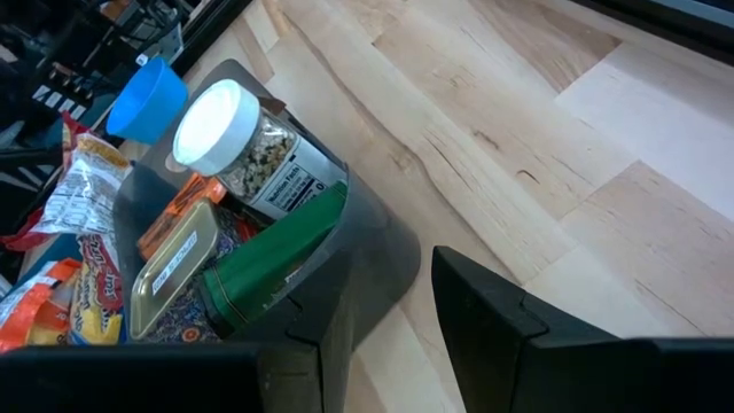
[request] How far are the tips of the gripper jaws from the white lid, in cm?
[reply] 9.6 centimetres
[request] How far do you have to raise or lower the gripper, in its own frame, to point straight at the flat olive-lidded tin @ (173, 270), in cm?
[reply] 3.7 centimetres down
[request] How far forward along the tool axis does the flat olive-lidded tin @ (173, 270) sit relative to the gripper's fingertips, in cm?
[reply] 6.2 centimetres
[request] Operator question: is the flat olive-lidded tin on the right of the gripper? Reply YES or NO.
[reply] NO
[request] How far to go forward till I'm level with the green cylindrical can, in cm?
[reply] 4.1 centimetres
